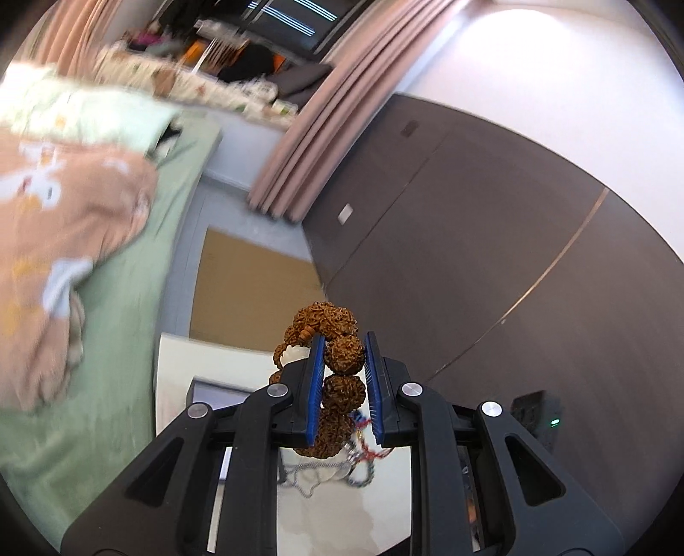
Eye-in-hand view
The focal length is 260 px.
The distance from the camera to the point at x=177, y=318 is 31.8 in.
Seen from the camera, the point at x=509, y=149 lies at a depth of 30.7 in.
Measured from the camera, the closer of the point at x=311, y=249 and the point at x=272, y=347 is the point at x=272, y=347.
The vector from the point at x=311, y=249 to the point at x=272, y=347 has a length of 34.3 in.
